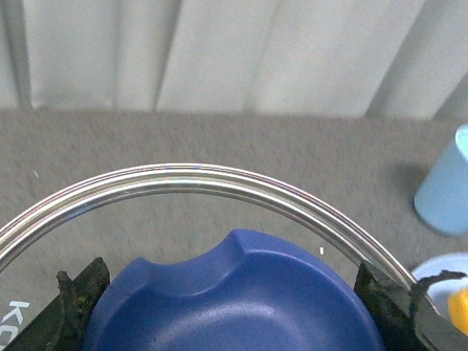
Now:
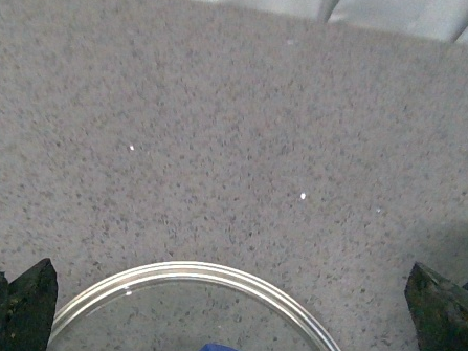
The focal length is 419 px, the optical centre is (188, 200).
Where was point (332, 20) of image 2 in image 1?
[34, 107]
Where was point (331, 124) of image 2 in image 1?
[2, 219]
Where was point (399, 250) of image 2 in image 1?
hidden
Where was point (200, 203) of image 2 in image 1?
out of view
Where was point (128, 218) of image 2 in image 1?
out of view
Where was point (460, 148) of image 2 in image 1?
[130, 220]
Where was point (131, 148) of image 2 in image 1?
out of view
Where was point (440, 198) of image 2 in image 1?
hidden
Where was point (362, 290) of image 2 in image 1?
out of view
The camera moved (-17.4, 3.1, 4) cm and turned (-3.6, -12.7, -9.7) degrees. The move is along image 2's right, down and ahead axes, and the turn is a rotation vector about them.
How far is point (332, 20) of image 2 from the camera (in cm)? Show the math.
Match in image 1: (34, 107)
Lens distortion: small
Without the rotation = (34, 107) rotated by (3.6, 12.7, 9.7) degrees = (150, 68)
Parallax in x = 150 - 332 = -182 px
Pixels from centre = 150 - 188 = -38 px
Depth = (focal length * move right - pixels from centre * move ahead) / parallax = (419 * (-17.4) - (-38) * 4) / (-182) = (-7290.6 - (-152)) / (-182) = -7138.6 / (-182) = 39.2 cm
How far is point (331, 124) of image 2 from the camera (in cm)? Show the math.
Match in image 1: (2, 219)
Lens distortion: small
Without the rotation = (2, 219) rotated by (3.6, 12.7, 9.7) degrees = (106, 170)
Parallax in x = 106 - 331 = -225 px
Pixels from centre = 106 - 188 = -82 px
Depth = (focal length * move right - pixels from centre * move ahead) / parallax = (419 * (-17.4) - (-82) * 4) / (-225) = (-7290.6 - (-328)) / (-225) = -6962.6 / (-225) = 30.9 cm
